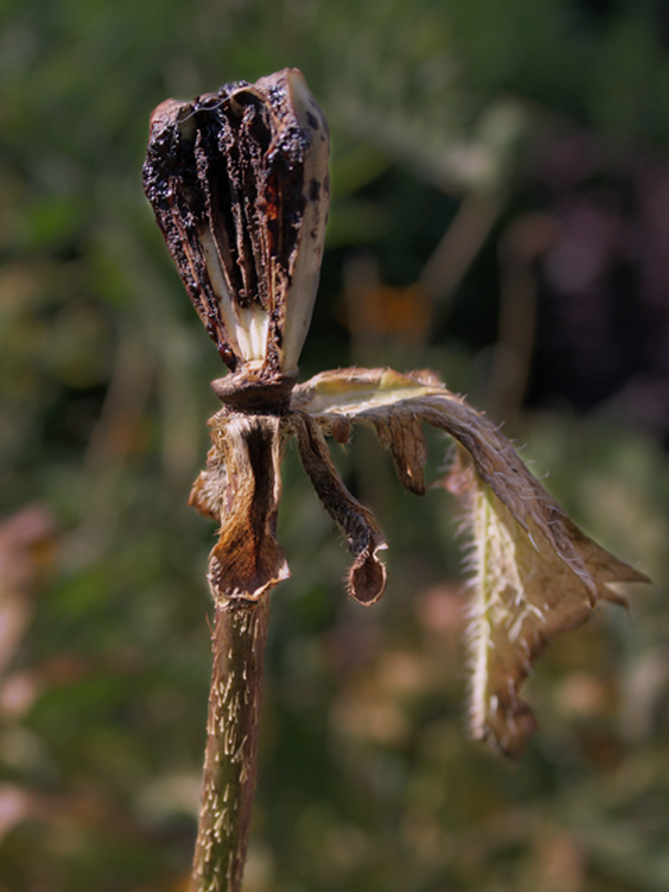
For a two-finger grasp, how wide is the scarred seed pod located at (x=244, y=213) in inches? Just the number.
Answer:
0.6
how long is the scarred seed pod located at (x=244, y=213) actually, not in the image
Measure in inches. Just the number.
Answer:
1.0
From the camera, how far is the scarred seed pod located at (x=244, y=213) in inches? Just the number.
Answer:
4.8
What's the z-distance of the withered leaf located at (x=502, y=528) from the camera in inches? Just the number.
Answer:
5.4
